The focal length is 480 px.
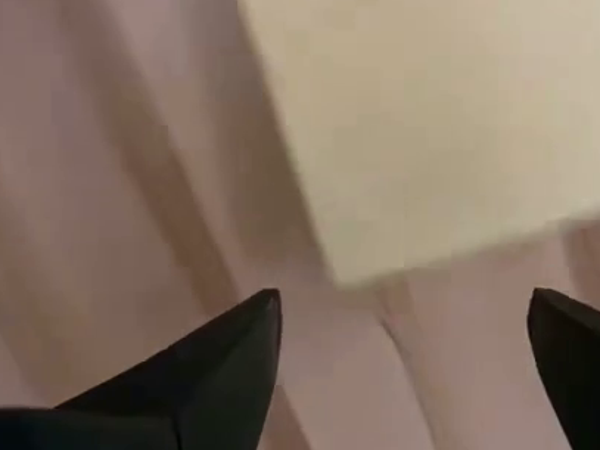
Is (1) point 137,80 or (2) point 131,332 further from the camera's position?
(2) point 131,332

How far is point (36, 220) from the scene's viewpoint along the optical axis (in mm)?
138

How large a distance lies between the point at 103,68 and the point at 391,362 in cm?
11.0

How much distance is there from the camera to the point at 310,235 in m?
0.131

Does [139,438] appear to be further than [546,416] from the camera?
No

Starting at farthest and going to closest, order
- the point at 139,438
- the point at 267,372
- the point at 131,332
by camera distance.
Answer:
1. the point at 131,332
2. the point at 267,372
3. the point at 139,438

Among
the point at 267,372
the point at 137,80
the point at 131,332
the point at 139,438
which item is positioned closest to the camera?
the point at 139,438

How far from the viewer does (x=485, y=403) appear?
142mm

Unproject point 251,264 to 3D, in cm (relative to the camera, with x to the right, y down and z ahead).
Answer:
(-1.3, 1.1, 13.5)

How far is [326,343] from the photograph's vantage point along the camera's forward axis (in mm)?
141

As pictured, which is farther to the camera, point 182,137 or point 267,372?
point 182,137

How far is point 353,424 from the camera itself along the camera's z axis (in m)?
0.149

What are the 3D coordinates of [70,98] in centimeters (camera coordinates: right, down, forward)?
(-5.6, -3.1, 12.6)

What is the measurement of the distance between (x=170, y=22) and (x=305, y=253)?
0.066 m

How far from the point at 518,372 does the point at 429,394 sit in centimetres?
2.8

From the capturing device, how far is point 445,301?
0.133 metres

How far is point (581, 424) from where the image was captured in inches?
3.07

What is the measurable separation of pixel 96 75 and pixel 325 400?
0.110 metres

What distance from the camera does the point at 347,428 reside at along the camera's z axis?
0.492ft

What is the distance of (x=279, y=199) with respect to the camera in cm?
12.8

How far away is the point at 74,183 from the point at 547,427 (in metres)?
0.158

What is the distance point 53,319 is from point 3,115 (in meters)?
0.057

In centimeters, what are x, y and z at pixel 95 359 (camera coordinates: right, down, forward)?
(-6.0, 4.0, 15.0)
